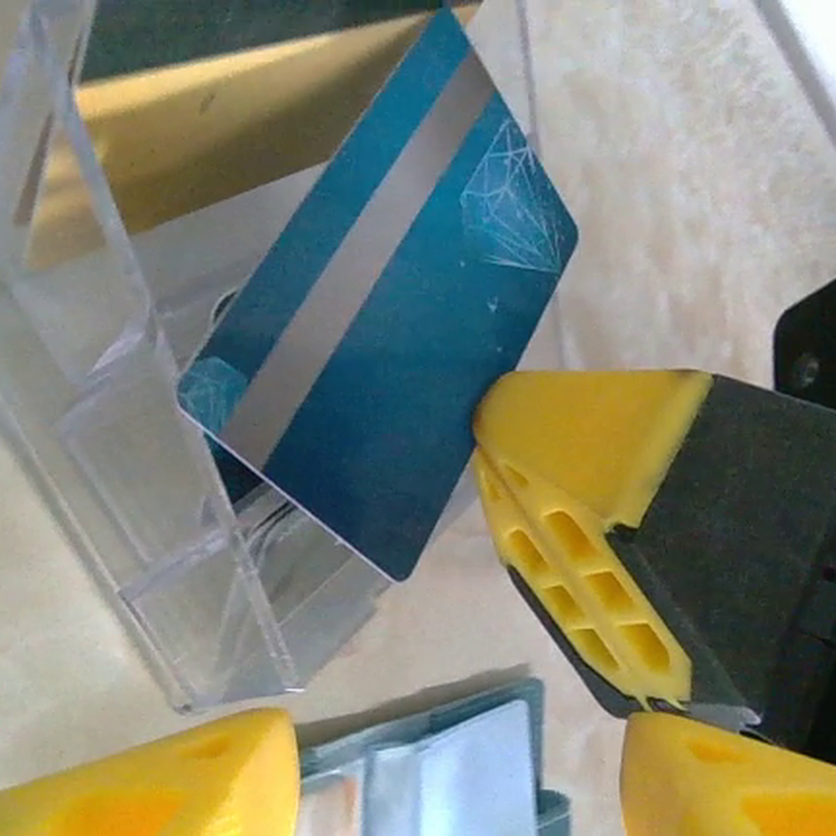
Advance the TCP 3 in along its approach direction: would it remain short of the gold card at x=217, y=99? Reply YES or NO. NO
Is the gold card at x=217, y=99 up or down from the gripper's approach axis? up
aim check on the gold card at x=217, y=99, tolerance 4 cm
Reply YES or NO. NO
